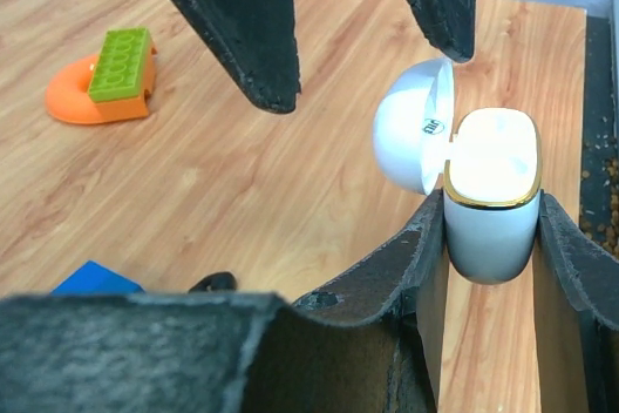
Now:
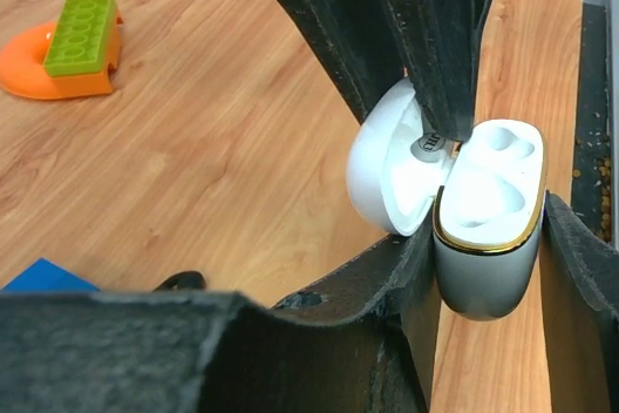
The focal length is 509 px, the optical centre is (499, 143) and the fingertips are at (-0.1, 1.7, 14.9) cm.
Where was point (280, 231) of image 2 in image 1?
[304, 234]
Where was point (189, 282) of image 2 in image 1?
[221, 282]
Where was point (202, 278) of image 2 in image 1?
[233, 279]
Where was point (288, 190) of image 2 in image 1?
[311, 197]
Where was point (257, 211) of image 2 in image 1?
[282, 217]
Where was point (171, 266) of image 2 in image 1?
[205, 269]
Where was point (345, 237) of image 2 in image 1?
[364, 238]
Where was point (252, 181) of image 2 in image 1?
[277, 190]
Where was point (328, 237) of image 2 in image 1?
[349, 239]
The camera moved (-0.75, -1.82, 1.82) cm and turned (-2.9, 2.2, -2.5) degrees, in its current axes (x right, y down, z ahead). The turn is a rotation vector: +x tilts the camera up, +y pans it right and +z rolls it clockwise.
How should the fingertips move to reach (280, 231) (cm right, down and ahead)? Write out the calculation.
Match in image 1: (304, 234)
Lens distortion: small
With the camera's turn undone = (304, 234) rotated by (2.9, -2.2, 2.5) degrees = (280, 200)
Disparity in y = 200 − 231 = -31 px
Pixels from centre = 200 − 143 = 57 px
Depth = (focal length × move down − pixels from centre × move ahead) ÷ disparity = (509 × (-1.82) − 57 × 1.82) ÷ (-31) = (-926.38 − 103.74) ÷ (-31) = -1030.12 ÷ (-31) = 33.2 cm
Right of the camera = (x − centre x) × depth ÷ focal length = (280 − 499) × 33.2 ÷ 509 = -14.3 cm
Down from the camera = (y − centre y) × depth ÷ focal length = (231 − 143) × 33.2 ÷ 509 = 5.7 cm
From the fingertips = (right, down, depth) − fingertips = (-14.3, 5.7, 33.2) − (-0.1, 1.7, 14.9) = (-14.2, 4.0, 18.3) cm
If I closed now, would that point be between the fingertips? no
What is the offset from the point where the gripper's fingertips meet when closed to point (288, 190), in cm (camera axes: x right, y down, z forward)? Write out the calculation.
Match in image 1: (311, 197)
Lens distortion: small
With the camera's turn undone = (311, 197) rotated by (2.9, -2.2, 2.5) degrees = (288, 163)
Disparity in y = 163 − 190 = -27 px
Pixels from centre = 163 − 143 = 20 px
Depth = (focal length × move down − pixels from centre × move ahead) ÷ disparity = (509 × (-1.82) − 20 × 1.82) ÷ (-27) = (-926.38 − 36.4) ÷ (-27) = -962.78 ÷ (-27) = 35.7 cm
Right of the camera = (x − centre x) × depth ÷ focal length = (288 − 499) × 35.7 ÷ 509 = -14.8 cm
Down from the camera = (y − centre y) × depth ÷ focal length = (190 − 143) × 35.7 ÷ 509 = 3.3 cm
From the fingertips = (right, down, depth) − fingertips = (-14.8, 3.3, 35.7) − (-0.1, 1.7, 14.9) = (-14.7, 1.6, 20.8) cm
If I closed now, would that point be between the fingertips? no
